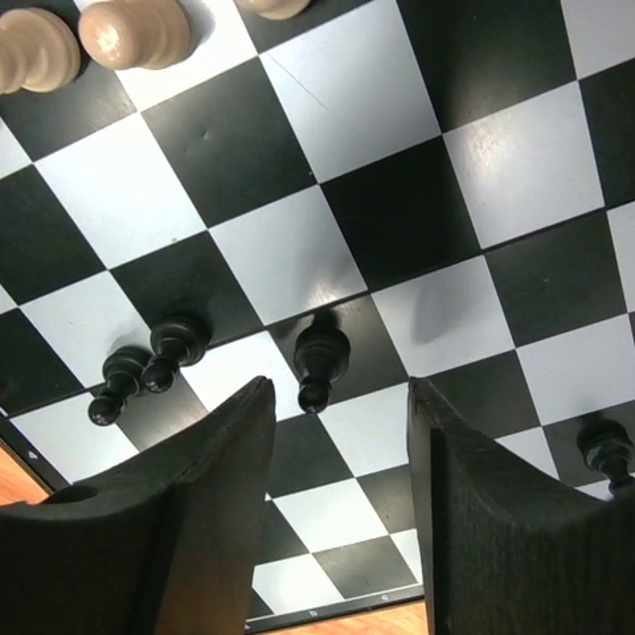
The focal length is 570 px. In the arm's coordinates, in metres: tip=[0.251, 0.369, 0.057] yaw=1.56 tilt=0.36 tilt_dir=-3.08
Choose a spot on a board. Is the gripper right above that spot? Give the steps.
Board: at (548, 146)
Spot straight below the gripper: (342, 368)
Offset right in the picture ≈ 0.049 m
Offset up in the picture ≈ 0.060 m
Picture right, in the arm's axes = (cos(yaw), sin(yaw)) = (cos(1.56), sin(1.56)) = (0.011, 1.000)
Picture up, in the arm's axes = (-sin(yaw), cos(yaw)) = (-1.000, 0.011)
Move = offset right × picture right + offset up × picture up = 0.049 × (0.011, 1.000) + 0.060 × (-1.000, 0.011) = (-0.059, 0.050) m
Goal = tip + move = (0.251, 0.369) + (-0.059, 0.050) = (0.192, 0.419) m
Length of the move = √((-0.059)² + 0.050²) = 0.077 m
Lined up (within 0.02 m)? 0.077 ≥ 0.02, so no
